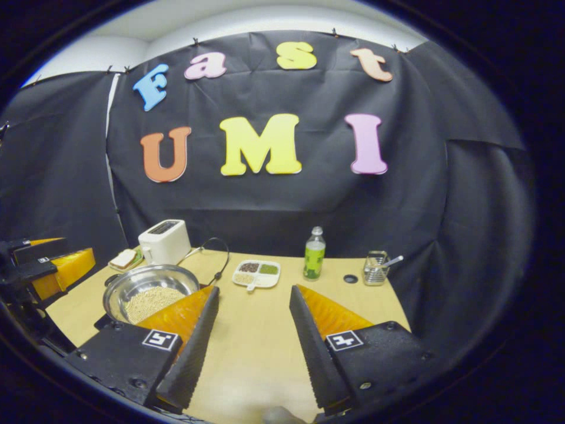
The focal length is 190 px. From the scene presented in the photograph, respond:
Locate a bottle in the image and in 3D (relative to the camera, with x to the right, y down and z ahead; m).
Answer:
(312, 254), at (0.099, 0.149, 0.579)

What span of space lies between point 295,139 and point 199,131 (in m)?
0.443

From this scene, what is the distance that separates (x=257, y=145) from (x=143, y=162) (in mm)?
625

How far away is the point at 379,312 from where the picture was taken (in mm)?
427

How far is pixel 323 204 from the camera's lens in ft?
2.690

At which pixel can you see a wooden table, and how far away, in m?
(257, 330), 0.400 m

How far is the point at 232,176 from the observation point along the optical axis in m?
0.804

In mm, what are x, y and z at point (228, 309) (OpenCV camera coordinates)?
(-148, 326, 471)

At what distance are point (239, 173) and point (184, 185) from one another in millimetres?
288

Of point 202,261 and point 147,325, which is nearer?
point 147,325

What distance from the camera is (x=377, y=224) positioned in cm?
82.0

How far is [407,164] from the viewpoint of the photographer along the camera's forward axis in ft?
2.362

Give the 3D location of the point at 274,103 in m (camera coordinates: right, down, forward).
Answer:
(-0.015, -0.548, 0.720)

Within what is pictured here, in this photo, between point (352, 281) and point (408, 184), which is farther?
point (408, 184)

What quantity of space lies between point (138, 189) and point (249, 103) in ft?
2.556

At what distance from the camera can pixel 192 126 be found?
28.72 inches

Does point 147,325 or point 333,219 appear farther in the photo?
point 333,219

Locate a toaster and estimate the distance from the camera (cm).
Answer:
(162, 241), 57.7 cm

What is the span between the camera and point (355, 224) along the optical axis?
32.79 inches

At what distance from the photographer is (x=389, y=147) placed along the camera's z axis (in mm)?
711
